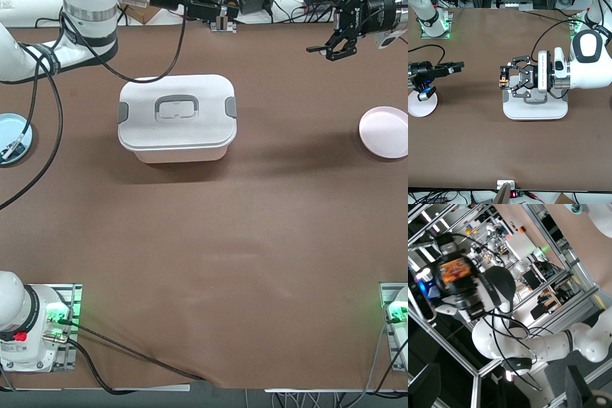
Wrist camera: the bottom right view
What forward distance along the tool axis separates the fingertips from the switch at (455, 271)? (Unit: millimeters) 211
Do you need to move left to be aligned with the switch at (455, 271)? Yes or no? yes
